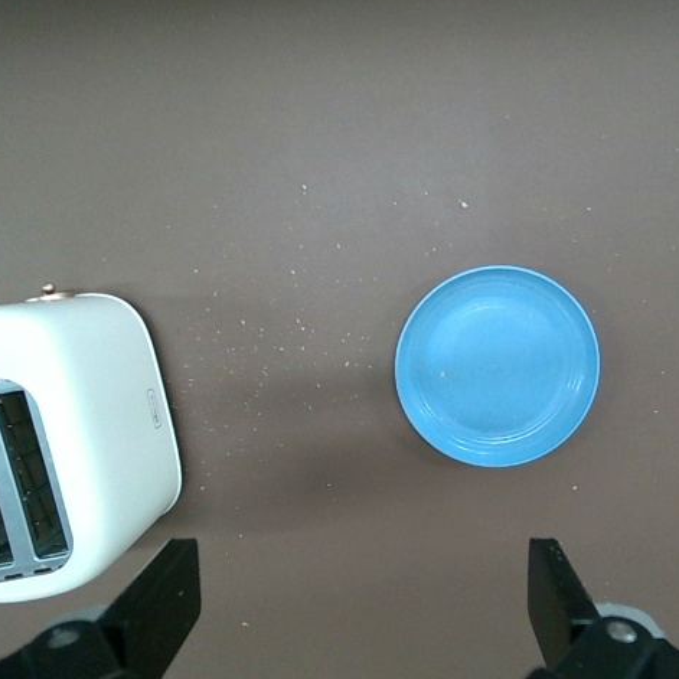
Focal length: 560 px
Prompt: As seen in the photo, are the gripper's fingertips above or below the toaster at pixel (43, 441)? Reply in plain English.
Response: The gripper's fingertips appear below the toaster at pixel (43, 441) in the photo.

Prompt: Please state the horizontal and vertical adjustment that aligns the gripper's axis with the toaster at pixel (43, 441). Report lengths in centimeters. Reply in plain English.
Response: Aligning the claw with the toaster at pixel (43, 441) in the gripper's own frame takes 25 cm left and 3 cm down.

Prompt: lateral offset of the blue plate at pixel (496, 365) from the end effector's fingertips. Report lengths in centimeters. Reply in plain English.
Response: Measured left/right from the fingertips, the blue plate at pixel (496, 365) sits 10 cm right.

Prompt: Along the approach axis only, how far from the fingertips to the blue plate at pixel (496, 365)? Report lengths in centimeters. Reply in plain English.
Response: The forward offset of the blue plate at pixel (496, 365) from the gripper's fingertips along the gripper's axis is 39 cm.

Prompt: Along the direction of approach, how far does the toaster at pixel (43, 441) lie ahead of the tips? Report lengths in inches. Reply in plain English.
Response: Ignoring sideways offset, the toaster at pixel (43, 441) is ahead of the fingertips along the gripper's axis by 9 in.

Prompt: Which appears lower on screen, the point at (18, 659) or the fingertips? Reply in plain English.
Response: In the camera image, the point at (18, 659) appears lower than the fingertips.

